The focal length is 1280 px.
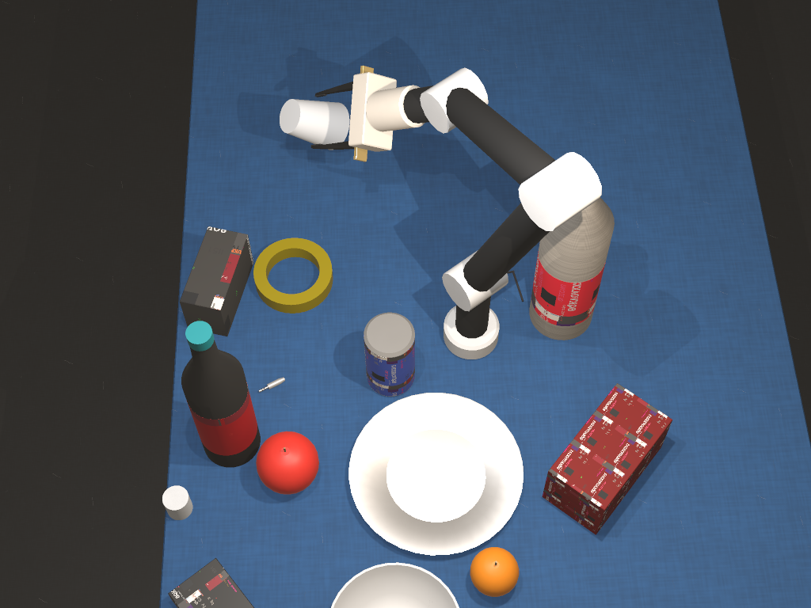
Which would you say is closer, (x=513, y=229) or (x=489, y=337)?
(x=513, y=229)

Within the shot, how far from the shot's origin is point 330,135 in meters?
1.80

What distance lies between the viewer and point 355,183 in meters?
1.91

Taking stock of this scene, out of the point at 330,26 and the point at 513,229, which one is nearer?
the point at 513,229

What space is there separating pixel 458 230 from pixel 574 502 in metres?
0.46

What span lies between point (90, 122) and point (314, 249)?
117.2 centimetres

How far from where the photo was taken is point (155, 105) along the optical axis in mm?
2822

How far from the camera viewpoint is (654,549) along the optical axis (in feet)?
5.33

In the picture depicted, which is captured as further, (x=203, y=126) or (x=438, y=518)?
(x=203, y=126)

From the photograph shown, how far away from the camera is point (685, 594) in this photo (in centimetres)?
159.3

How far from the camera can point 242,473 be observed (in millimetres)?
1678

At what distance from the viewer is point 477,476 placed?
1.67 meters

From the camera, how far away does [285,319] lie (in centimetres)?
179.3

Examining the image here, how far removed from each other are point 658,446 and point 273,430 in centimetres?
50.6

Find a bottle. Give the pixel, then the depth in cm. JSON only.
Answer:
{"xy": [219, 400], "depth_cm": 151.7}

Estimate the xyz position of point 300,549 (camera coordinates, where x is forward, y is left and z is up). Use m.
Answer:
(1.626, 0.133, -0.312)

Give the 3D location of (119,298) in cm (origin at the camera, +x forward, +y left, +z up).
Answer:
(257.7, 57.5, 1.0)

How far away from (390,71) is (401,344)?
1.857 feet
